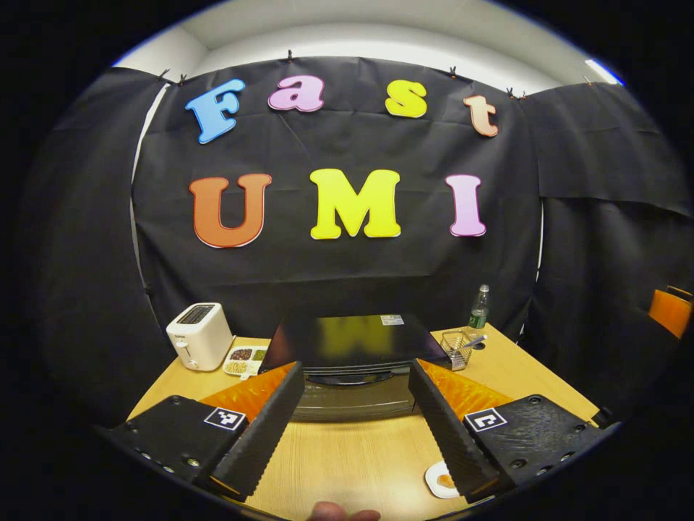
What's the camera's distance to the surface at (473, 259)? (Unit: centimetres) A rough figure will do. Just the number. 80
what's the real distance the surface at (356, 300) to the surface at (236, 246)
(Unit: centimetres) A rough figure will do. Just the number. 48
From where this photo was taken, how far away is the surface at (345, 132)? (Unit: centimetres) A rough figure will do. Just the number. 72
For this image, determine the depth of the surface at (356, 300). (Unit: centimetres) A rough figure will do. Just the number. 80
how far away is the surface at (345, 132) from the surface at (473, 259)
(Unit: centimetres) A rough figure will do. Just the number. 73
Straight-line distance, the surface at (198, 290) to the surface at (359, 303)? (Unit: centimetres) A rough figure will do. Just the number. 61
How far off is the surface at (302, 103) from whoever took this picture? (Unit: centimetres) A rough figure will do. Just the number. 67
